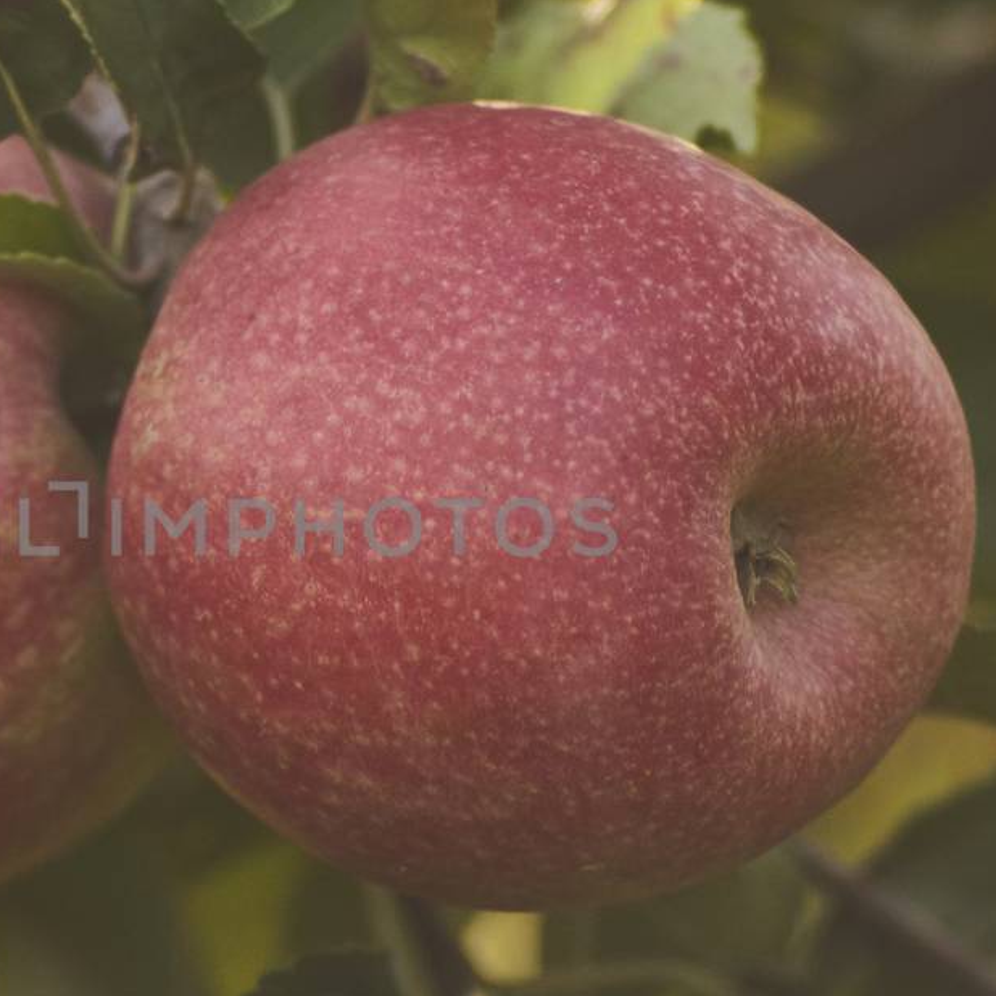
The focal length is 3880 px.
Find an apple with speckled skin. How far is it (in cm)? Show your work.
Position in the image: (535, 510)
Endpoints: (124, 424), (961, 593)
Size in pixels = sqrt((961 - 124)^2 + (593 - 424)^2) = 854 px
True size: about 7.4 cm
Depth = focal length * true size / size in pixels = 3880 * 7.4 / 854 = 33.6 cm
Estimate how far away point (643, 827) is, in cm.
33.7
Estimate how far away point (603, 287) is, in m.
0.335
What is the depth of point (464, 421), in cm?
32.9
